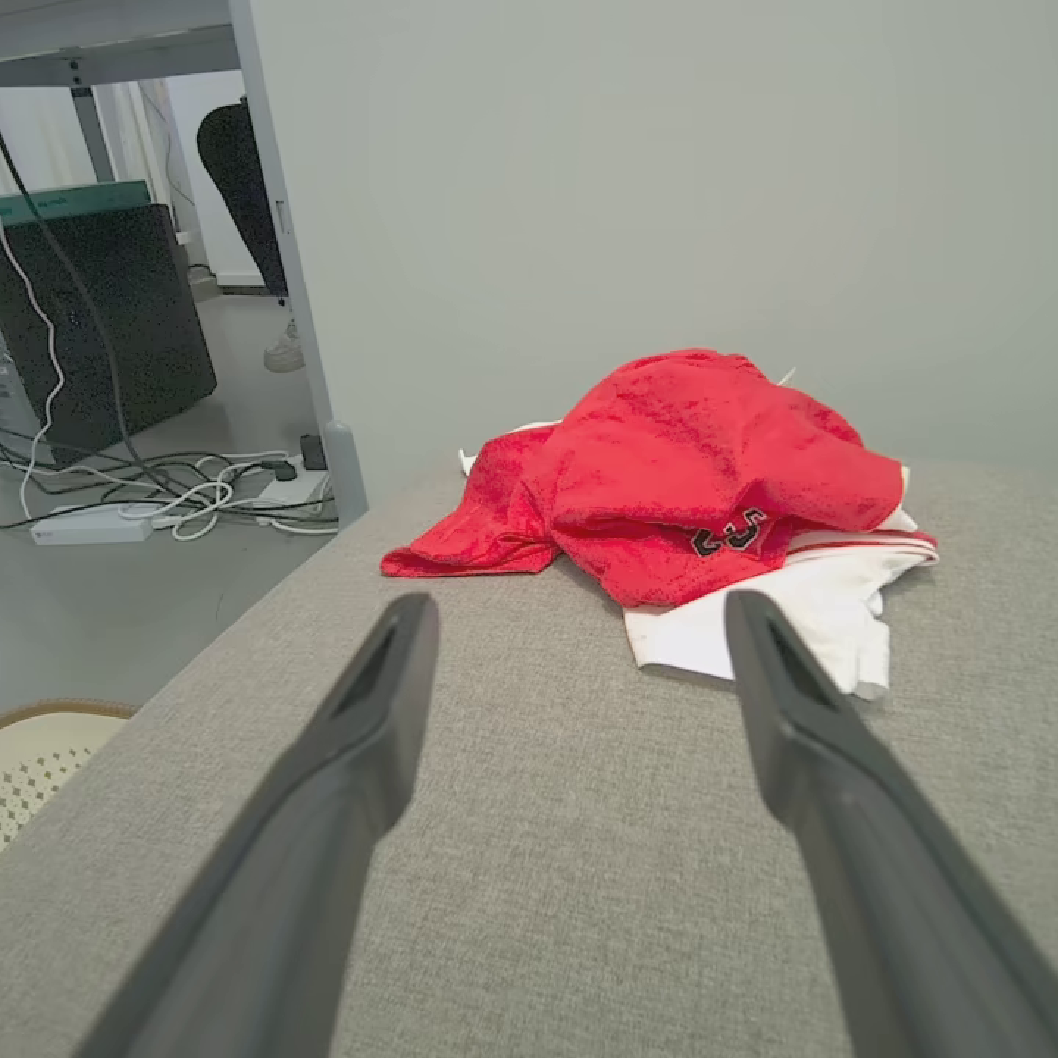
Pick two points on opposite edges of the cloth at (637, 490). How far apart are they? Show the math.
True span ≈ 25.1 cm
Edges: (409, 577), (838, 414)
Apparent span = √((838 − 409)² + (577 − 414)²) = 459 px
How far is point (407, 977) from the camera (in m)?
0.20
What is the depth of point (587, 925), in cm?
20.4
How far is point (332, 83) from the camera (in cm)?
73.2
